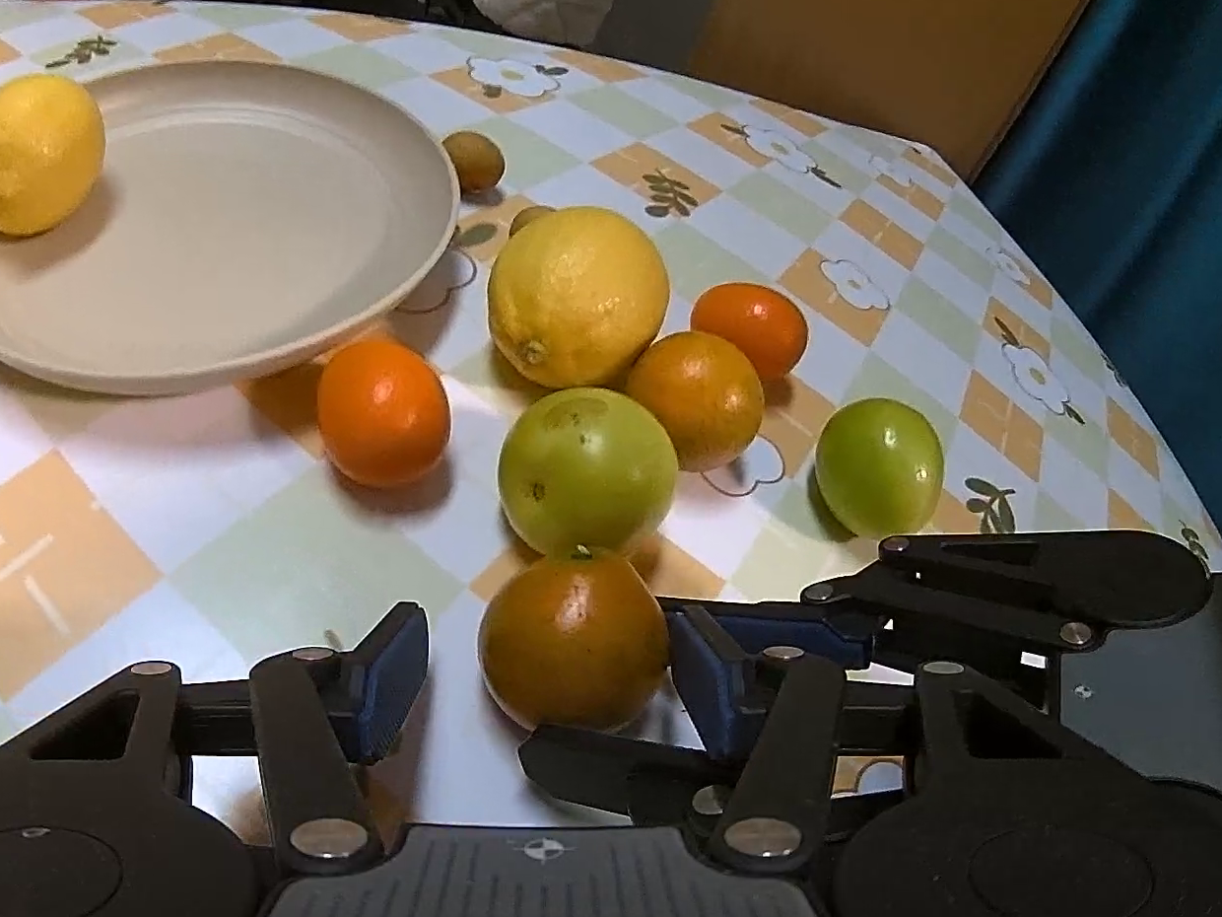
depth of the yellow lemon at pixel (29, 160): 18.3 cm
depth of the orange at pixel (384, 423): 18.3 cm
the orange at pixel (384, 423) width (real): 3.4 cm
the brownish-orange fruit at pixel (576, 632) distance from lens: 14.6 cm
